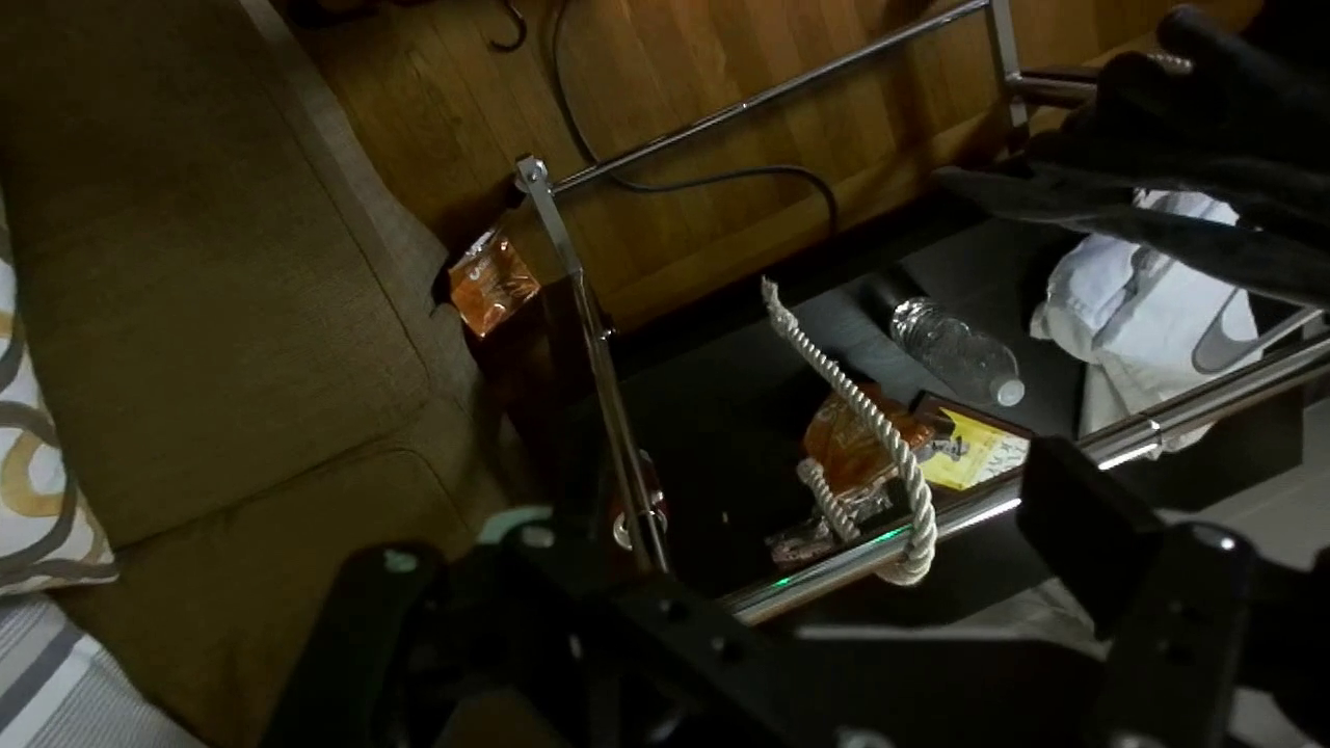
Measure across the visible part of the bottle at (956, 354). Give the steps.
Real size ~ 5.9 cm
Endpoints: (939, 378), (976, 329)
Size in the image = sqrt((976 - 939)**2 + (378 - 329)**2) = 61 px
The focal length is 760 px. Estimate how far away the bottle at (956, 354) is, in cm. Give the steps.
Distance = focal length * real size / size in the image = 760 * 5.9 / 61 = 73.5 cm
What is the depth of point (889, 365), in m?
0.88
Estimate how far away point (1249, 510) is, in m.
1.14
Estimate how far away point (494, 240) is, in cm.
111.9
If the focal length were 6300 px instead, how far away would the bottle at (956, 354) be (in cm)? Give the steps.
Distance = focal length * real size / size in the image = 6300 * 5.9 / 61 = 609.3 cm
